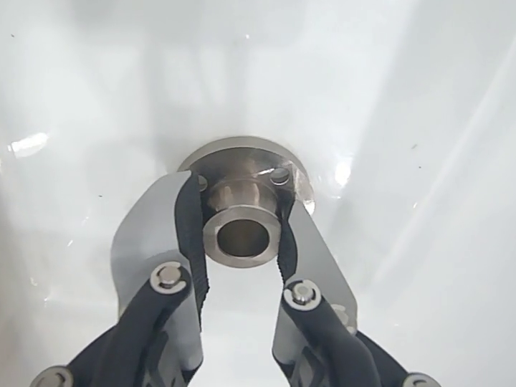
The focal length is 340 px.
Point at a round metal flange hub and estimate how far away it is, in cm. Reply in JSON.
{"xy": [244, 174], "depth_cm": 12.2}
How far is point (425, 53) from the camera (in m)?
0.10
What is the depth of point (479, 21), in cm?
9.9
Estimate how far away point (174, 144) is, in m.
0.12
